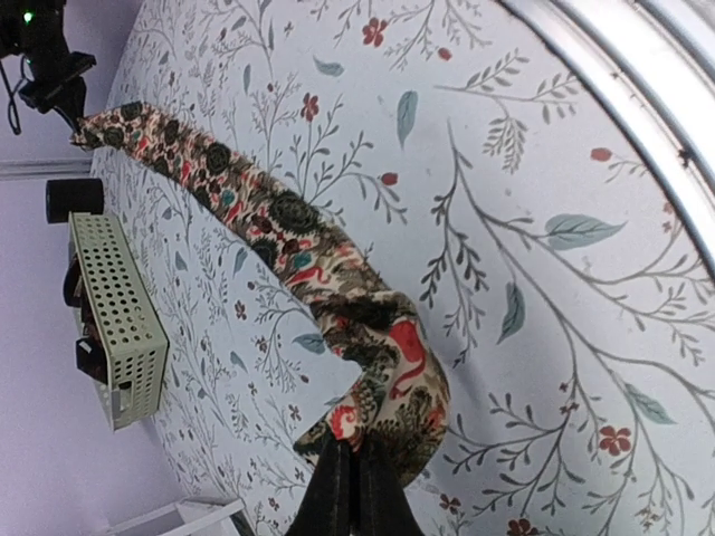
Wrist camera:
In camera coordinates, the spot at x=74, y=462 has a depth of 45.1 centimeters.
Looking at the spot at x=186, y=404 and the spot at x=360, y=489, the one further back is the spot at x=186, y=404.
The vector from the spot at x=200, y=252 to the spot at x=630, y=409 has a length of 34.4 centimeters.
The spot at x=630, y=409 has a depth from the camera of 12.2 centimeters.
